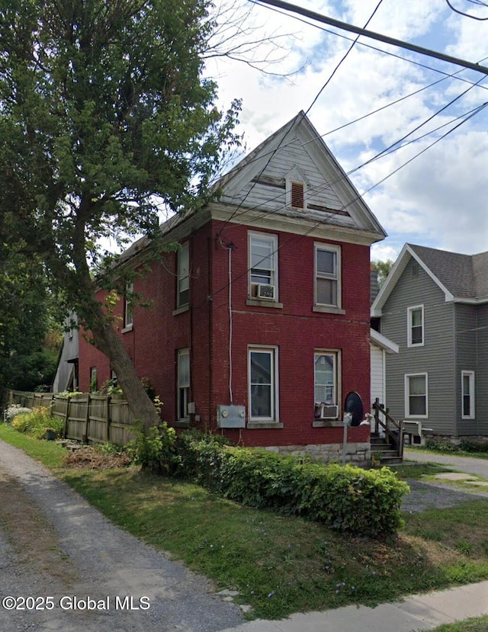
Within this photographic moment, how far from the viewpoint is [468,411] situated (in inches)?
922

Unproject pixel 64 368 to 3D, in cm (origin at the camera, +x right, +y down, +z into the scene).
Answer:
(-918, 269, 2941)

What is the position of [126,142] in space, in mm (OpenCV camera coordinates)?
(-2399, -3564, 11797)

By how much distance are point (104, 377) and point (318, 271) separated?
10.1 metres

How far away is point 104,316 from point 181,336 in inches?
129

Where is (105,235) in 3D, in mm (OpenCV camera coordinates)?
(-3556, -2077, 14789)

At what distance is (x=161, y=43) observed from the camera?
12047 mm

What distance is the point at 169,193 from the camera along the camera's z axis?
11.9m

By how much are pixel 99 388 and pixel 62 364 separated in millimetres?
8941

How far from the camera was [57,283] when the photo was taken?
11.9 meters

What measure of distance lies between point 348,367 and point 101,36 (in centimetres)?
990

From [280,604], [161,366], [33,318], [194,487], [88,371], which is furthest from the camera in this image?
[33,318]

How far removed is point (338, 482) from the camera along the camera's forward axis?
7672mm

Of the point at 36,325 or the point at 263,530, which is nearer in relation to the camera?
the point at 263,530

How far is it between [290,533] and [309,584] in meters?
1.13

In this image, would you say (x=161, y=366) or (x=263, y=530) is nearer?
(x=263, y=530)

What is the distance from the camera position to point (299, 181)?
1543cm

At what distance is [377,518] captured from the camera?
7336 millimetres

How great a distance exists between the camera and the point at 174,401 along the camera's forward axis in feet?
51.2

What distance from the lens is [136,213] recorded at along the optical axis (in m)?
13.1

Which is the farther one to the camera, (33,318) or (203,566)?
(33,318)

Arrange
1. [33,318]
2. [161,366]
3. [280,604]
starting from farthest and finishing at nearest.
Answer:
[33,318]
[161,366]
[280,604]

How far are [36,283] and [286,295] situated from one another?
6.04 meters
